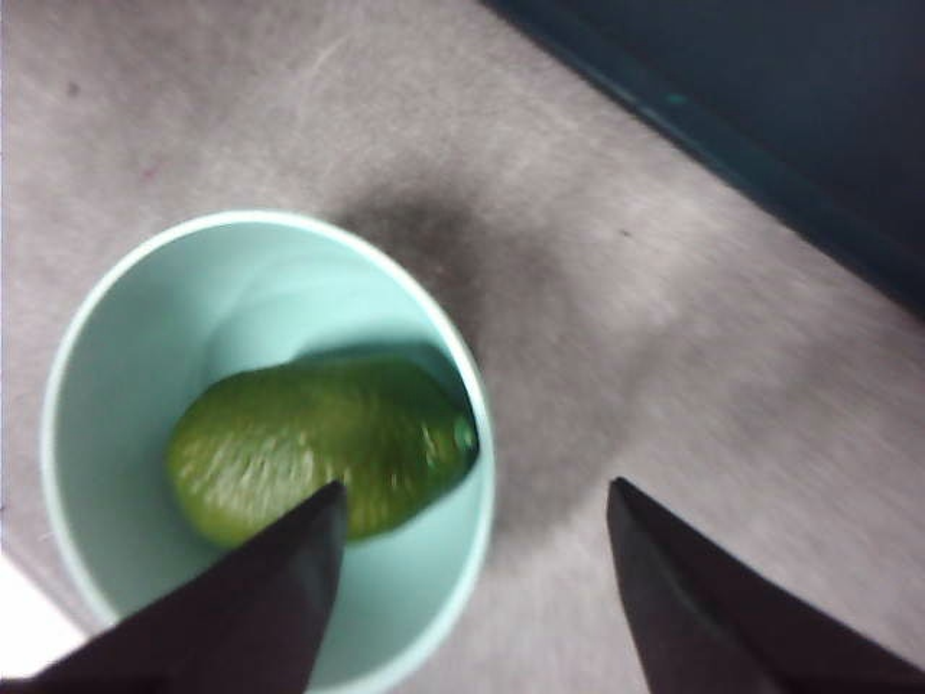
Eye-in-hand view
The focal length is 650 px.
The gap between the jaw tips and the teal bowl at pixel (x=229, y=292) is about 10.8 cm.
